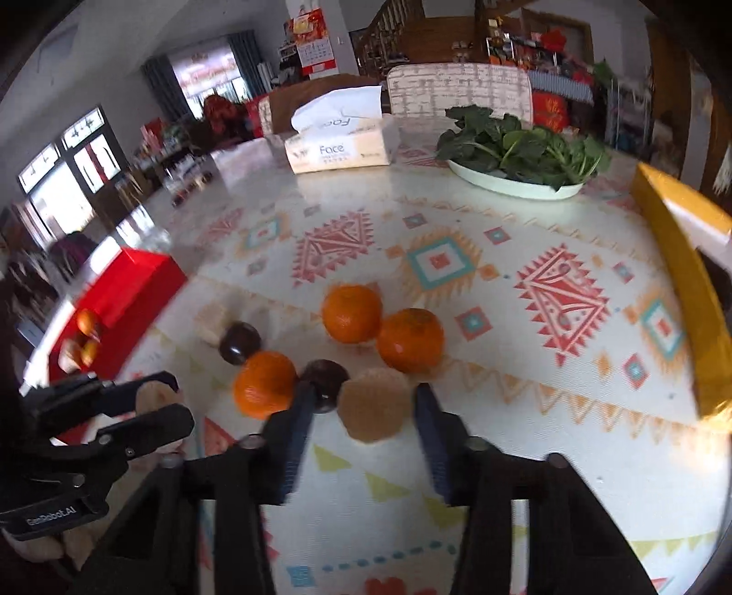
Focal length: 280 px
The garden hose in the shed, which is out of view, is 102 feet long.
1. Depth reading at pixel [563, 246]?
~173 mm
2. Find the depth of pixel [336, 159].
~316 mm
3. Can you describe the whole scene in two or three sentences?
A robot gripper reaches over a table with a patterned white cover, where orange fruits, dark round items and tan round items sit close together. A tissue box and a plate of leafy greens are further back, with a red container on the left and a yellow-edged box on the right. Behind the table is a room with chairs, windows and a wooden staircase.
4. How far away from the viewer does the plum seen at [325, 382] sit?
~126 mm
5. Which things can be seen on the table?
There are orange fruits, dark round items, tan round items, a tissue box, a plate of leafy greens, a red container and a yellow-edged box.
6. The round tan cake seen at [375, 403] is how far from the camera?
~111 mm
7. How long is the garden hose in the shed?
The garden hose is 102 feet long.
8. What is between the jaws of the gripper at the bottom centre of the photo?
A round tan object
